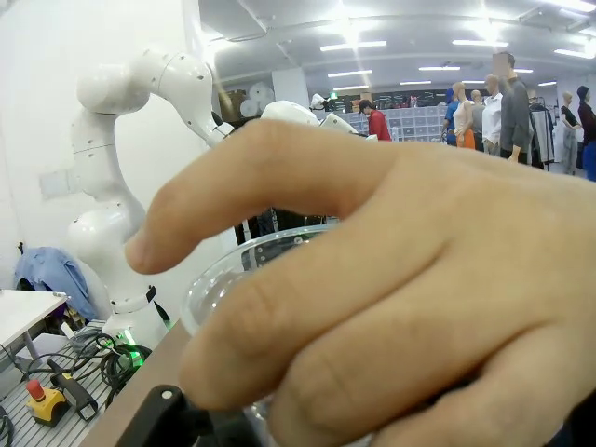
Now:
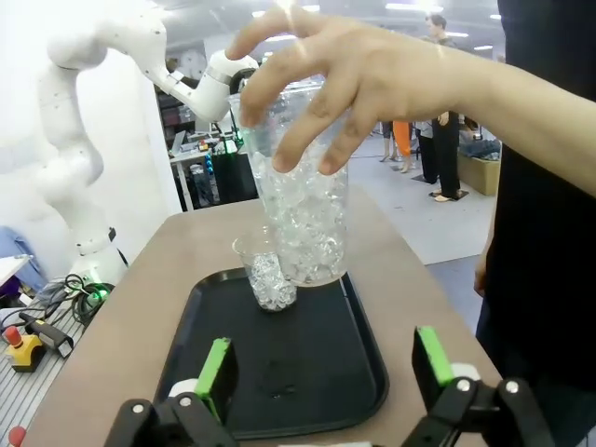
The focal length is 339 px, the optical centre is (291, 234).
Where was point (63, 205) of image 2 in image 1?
[96, 262]
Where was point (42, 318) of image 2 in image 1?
[70, 369]
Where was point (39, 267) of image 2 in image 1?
[87, 292]
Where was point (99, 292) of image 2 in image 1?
[130, 354]
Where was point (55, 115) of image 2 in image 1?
[88, 165]
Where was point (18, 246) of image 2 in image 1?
[67, 270]
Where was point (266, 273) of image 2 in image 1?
hidden
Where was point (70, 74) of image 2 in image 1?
[106, 118]
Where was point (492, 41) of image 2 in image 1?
[556, 76]
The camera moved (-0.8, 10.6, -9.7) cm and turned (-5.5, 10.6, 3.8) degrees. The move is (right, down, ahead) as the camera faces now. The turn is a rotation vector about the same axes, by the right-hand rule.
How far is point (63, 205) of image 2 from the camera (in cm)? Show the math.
Same point in image 1: (96, 262)
Lens distortion: too large to triangulate
Estimated depth ≈ 69.8 cm
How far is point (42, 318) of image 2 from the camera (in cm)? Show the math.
Same point in image 1: (70, 369)
Lens distortion: too large to triangulate
Estimated depth ≈ 71.8 cm
